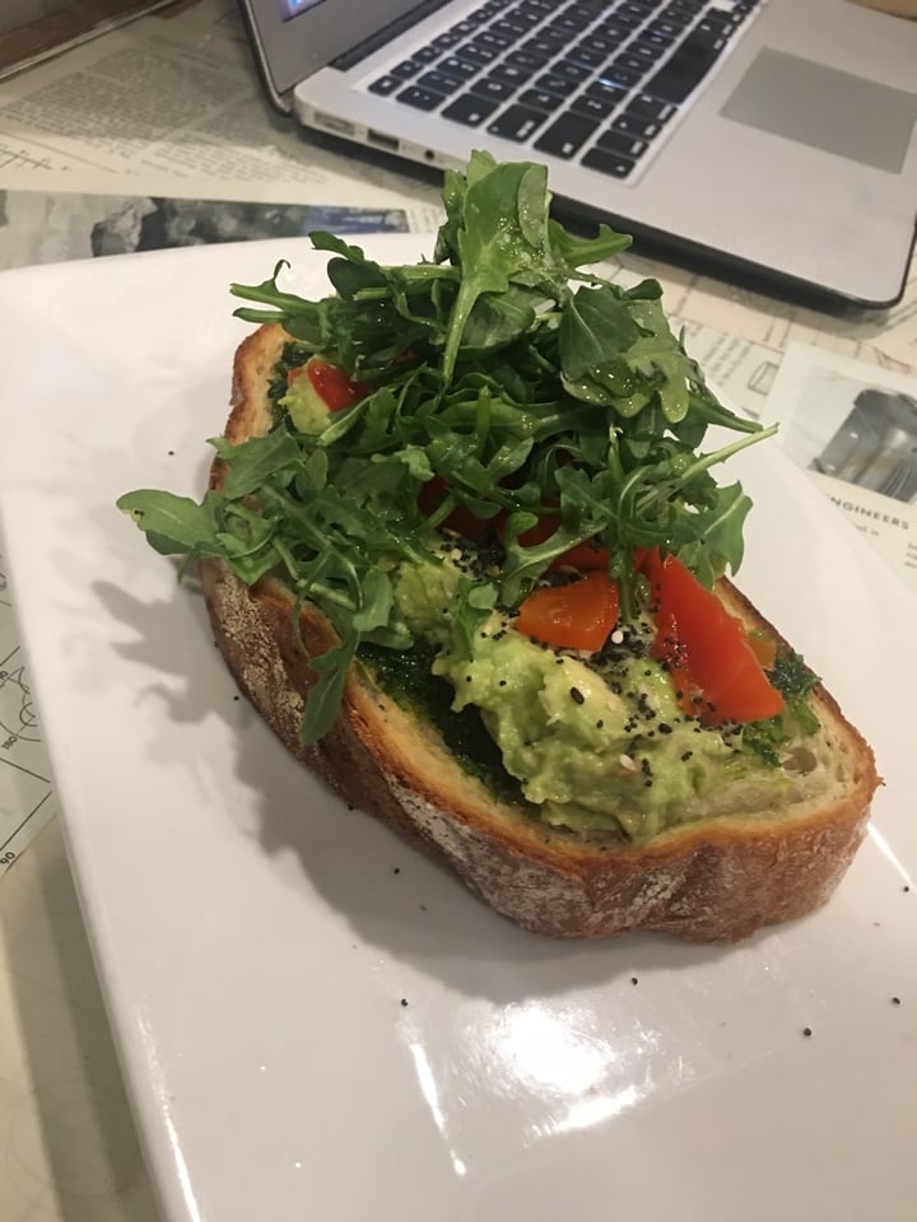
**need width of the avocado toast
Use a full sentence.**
To grasp the avocado toast, the gripper must open about 100 mm.

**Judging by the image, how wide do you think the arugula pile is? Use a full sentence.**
In reality, the arugula pile is 100 mm wide.

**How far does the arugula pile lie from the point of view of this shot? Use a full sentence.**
From the viewpoint of this photo, the arugula pile is 254 mm away.

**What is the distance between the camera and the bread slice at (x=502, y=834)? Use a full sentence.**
The bread slice at (x=502, y=834) appears at a camera distance of 247 mm.

